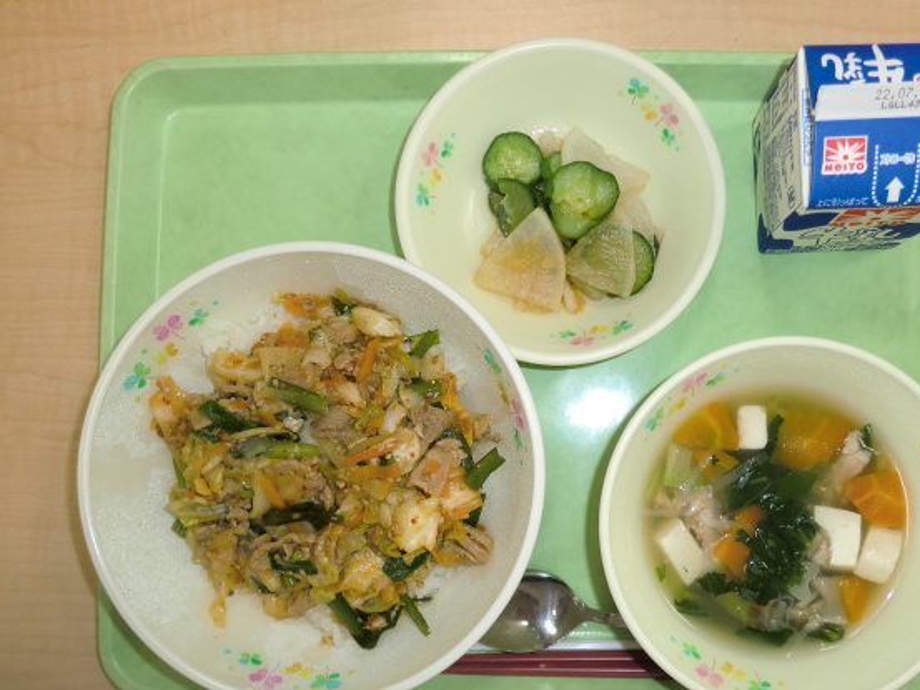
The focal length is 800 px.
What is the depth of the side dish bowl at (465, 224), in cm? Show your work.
Edges: (393, 201), (725, 201)
Real size ≈ 12.9 cm
Size in the image = 725 − 393 = 332 px
Distance from the camera = focal length × real size / size in the image = 800 × 12.9 / 332 = 31.1 cm
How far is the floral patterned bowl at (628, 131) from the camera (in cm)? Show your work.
Edges: (393, 201), (725, 201)
Real size ≈ 12.9 cm
Size in the image = 725 − 393 = 332 px
Distance from the camera = focal length × real size / size in the image = 800 × 12.9 / 332 = 31.1 cm
